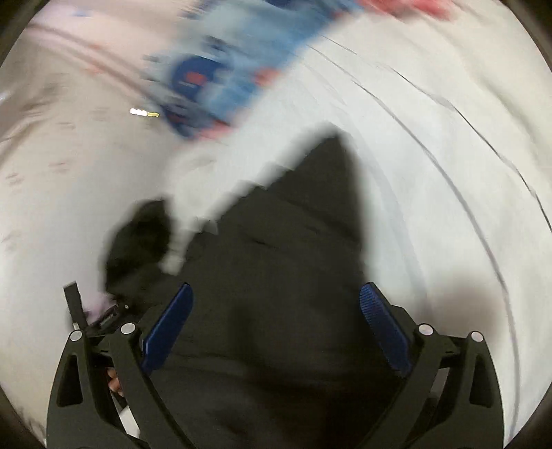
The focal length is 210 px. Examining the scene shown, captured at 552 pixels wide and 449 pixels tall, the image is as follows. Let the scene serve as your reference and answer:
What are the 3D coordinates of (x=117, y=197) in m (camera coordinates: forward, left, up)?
(0.982, 0.900, 0.168)

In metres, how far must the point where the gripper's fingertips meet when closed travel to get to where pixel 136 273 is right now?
0.577

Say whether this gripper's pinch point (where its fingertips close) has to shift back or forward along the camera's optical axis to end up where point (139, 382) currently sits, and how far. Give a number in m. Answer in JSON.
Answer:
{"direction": "back", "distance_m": 0.086}

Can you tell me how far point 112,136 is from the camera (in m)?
0.991

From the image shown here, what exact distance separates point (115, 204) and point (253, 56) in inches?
40.40

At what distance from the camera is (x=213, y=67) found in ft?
2.216

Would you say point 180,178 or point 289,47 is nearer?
point 289,47

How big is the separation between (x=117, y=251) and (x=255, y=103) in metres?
0.707

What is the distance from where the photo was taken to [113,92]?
0.769 m

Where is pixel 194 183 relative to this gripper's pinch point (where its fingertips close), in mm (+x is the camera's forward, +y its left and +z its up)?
(674, 323, 209)

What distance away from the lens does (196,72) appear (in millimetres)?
684

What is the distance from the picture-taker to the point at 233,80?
2.370ft

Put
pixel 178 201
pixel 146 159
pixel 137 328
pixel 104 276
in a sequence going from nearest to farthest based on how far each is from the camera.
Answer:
pixel 137 328 < pixel 104 276 < pixel 178 201 < pixel 146 159

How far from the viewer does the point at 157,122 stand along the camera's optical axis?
1000 mm

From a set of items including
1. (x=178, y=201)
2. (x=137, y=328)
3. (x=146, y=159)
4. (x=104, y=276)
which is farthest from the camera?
(x=146, y=159)

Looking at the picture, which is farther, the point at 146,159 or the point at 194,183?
the point at 146,159

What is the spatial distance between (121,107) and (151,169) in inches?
18.97

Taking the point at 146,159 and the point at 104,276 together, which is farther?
the point at 146,159

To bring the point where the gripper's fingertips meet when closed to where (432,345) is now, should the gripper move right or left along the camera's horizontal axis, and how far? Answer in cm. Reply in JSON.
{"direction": "right", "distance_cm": 5.7}

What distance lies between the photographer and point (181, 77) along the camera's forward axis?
689mm

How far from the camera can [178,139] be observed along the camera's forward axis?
1.082 meters

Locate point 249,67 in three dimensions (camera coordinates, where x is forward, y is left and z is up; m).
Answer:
(0.681, 0.101, 0.633)

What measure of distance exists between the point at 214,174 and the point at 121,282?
47.7cm

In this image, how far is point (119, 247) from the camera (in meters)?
0.544

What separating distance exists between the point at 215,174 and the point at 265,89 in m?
0.382

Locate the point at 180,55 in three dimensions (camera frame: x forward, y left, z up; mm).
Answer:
(616, 393, 713)

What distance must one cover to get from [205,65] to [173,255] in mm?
768
